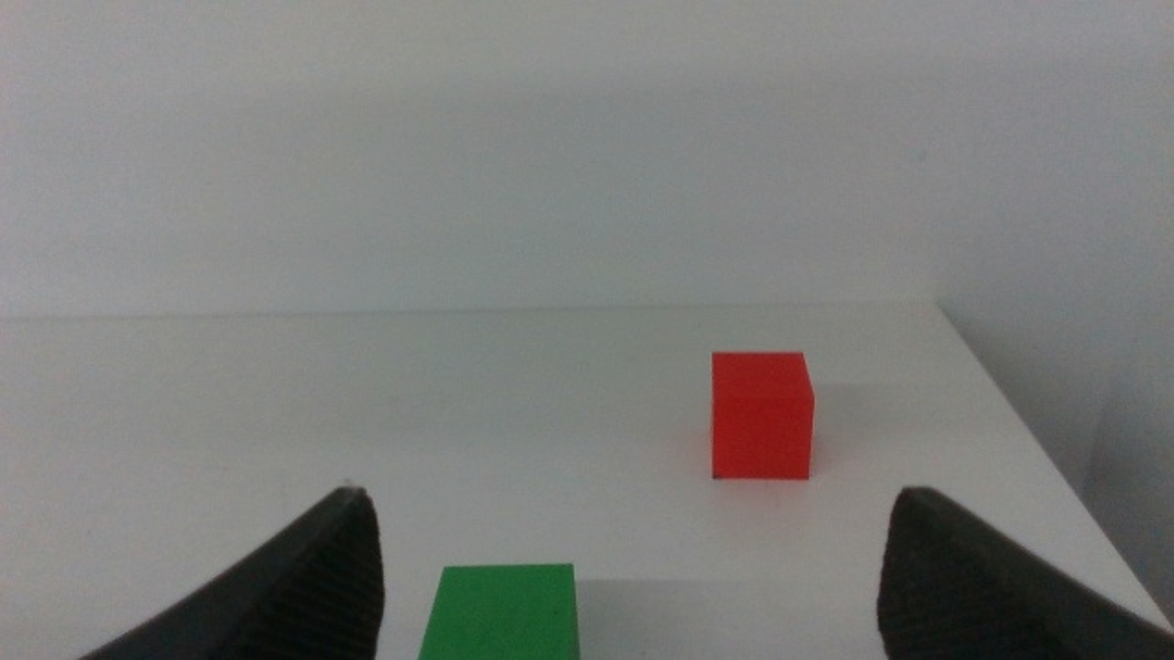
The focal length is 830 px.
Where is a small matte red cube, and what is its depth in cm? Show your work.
Location: (764, 395)
Edges: (763, 352), (763, 477)
Size in pixels = 477 - 352 = 125 px
Actual size ≈ 6.6 cm
Distance = focal length · actual size / size in pixels = 830 · 6.6 / 125 = 43.8 cm
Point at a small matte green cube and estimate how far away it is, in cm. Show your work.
Location: (503, 605)
Edges: (431, 612), (575, 612)
Size in pixels = 575 - 431 = 144 px
Actual size ≈ 5.0 cm
Distance = focal length · actual size / size in pixels = 830 · 5.0 / 144 = 28.8 cm
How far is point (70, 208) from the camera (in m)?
0.623
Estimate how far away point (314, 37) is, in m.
0.559
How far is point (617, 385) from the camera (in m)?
0.530
